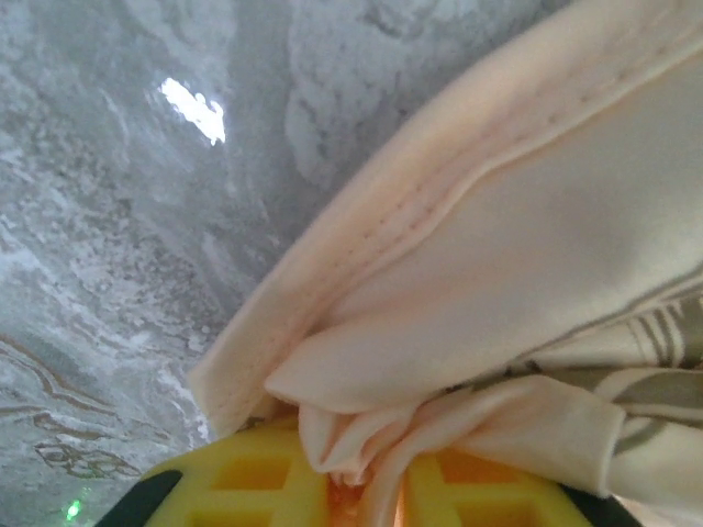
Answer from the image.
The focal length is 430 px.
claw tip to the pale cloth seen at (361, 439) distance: 2.8 cm
